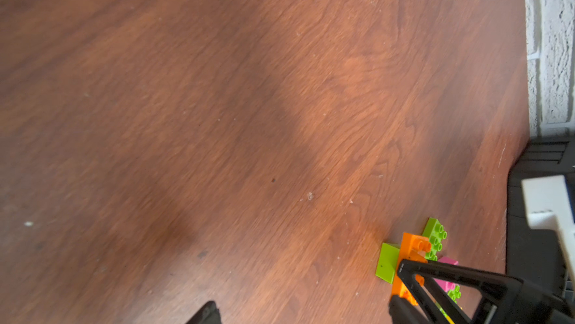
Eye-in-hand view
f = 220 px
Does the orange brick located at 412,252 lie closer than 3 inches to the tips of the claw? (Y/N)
N
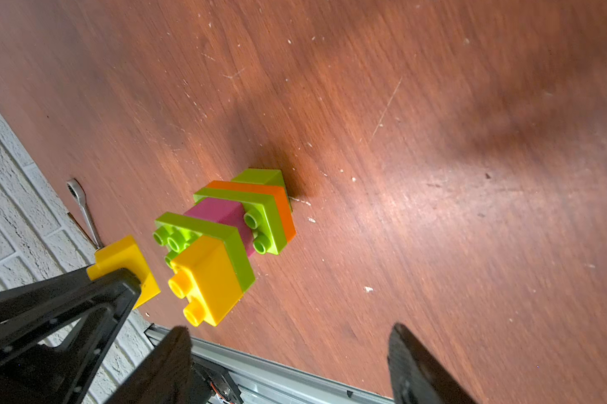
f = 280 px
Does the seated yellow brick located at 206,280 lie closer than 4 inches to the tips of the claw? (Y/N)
Y
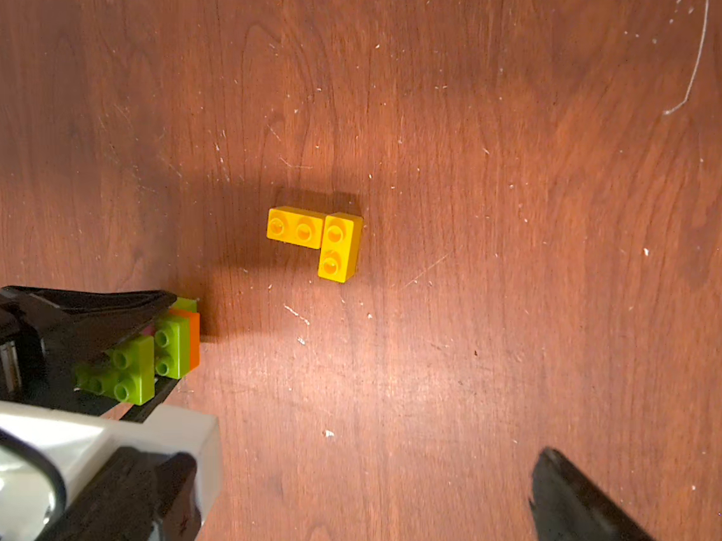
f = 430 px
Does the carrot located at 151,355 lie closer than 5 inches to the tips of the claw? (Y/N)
N
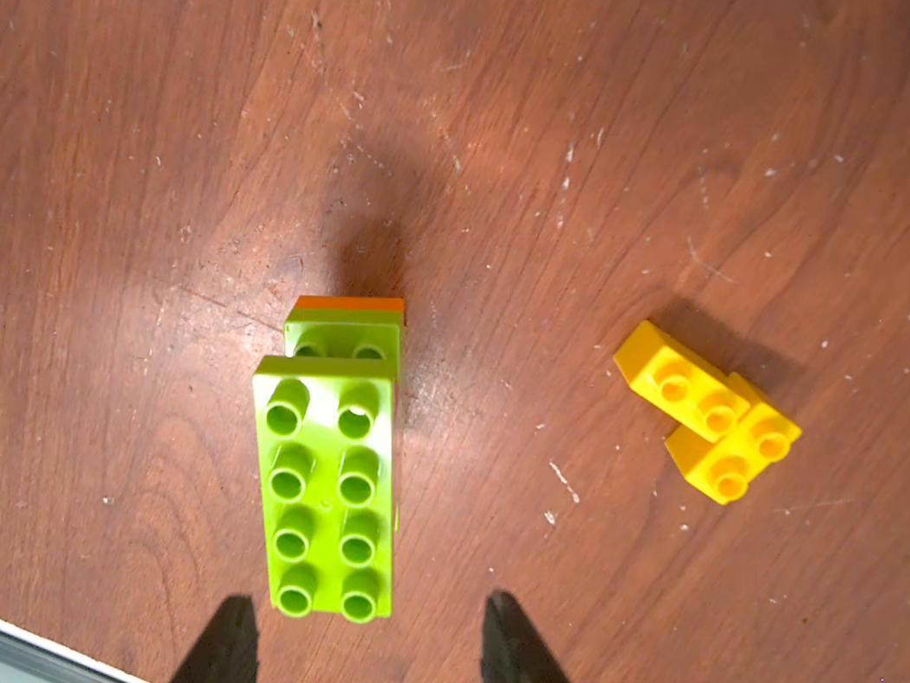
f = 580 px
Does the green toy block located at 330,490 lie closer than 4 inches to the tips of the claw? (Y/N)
Y
